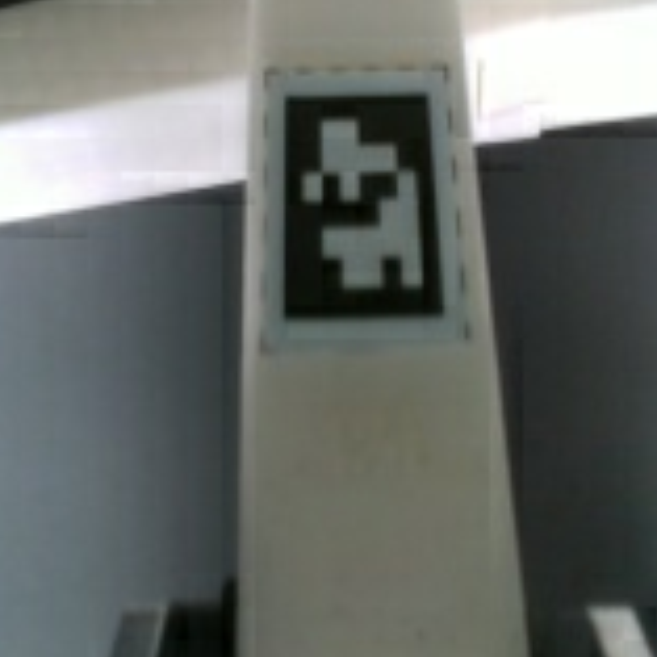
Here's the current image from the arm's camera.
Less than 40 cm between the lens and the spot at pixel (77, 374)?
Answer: yes
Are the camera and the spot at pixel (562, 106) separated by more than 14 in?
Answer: no
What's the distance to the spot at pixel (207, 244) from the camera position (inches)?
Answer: I'd estimate 9.5 in.
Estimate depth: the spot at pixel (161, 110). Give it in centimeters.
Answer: It's about 17.2 cm away.
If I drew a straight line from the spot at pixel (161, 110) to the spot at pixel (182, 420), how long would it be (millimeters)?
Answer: They're about 134 mm apart.
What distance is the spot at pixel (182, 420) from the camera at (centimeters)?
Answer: That's 29.3 cm.
